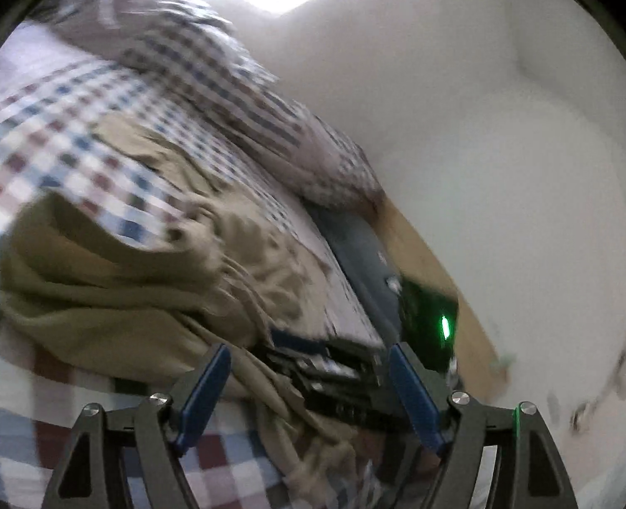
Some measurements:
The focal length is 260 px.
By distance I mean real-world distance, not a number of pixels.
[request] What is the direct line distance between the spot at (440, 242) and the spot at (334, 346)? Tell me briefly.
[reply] 117.4 centimeters
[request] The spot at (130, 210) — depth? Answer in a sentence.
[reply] It's about 22.3 centimeters away.
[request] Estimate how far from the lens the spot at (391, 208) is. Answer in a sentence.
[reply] I'd say 139.0 centimeters.
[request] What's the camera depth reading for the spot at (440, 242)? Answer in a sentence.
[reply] The depth is 121.3 centimeters.
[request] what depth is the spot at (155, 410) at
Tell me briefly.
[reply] Maybe 5.9 centimeters.
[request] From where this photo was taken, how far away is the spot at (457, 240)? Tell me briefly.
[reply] Roughly 117.3 centimeters from the viewpoint.
